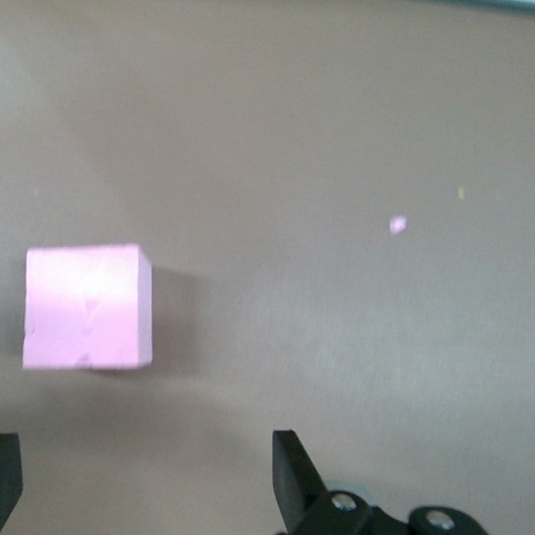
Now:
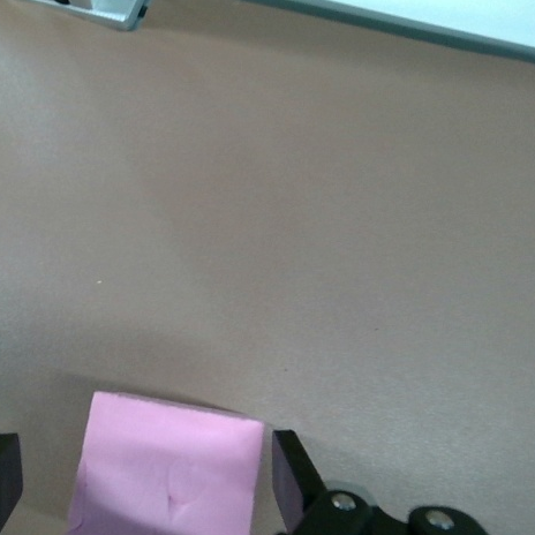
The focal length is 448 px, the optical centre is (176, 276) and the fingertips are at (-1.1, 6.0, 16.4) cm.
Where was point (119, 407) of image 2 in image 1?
[44, 257]
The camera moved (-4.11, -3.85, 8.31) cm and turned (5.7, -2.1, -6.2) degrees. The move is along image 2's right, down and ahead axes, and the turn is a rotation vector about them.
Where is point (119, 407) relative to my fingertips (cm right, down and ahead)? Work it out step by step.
In image 1: (44, 257)
Lens distortion: small
With the camera's turn undone = (44, 257) rotated by (-5.7, 2.1, 6.2) degrees = (62, 288)
Parallax in y = 288 - 407 = -119 px
Pixels from centre = 288 - 276 = 12 px
Depth = (focal length * move down - pixels from centre * move ahead) / parallax = (448 * (-3.85) - 12 * 8.31) / (-119) = (-1724.8 - 99.72) / (-119) = -1824.52 / (-119) = 15.3 cm
Right of the camera = (x - centre x) * depth / focal length = (119 - 176) * 15.3 / 448 = -1.9 cm
Down from the camera = (y - centre y) * depth / focal length = (407 - 276) * 15.3 / 448 = 4.5 cm
From the fingertips = (right, down, depth) - fingertips = (-1.9, 4.5, 15.3) - (-1.1, 6.0, 16.4) = (-0.8, -1.5, -1.1) cm
Is that point where the fingertips would close? maybe
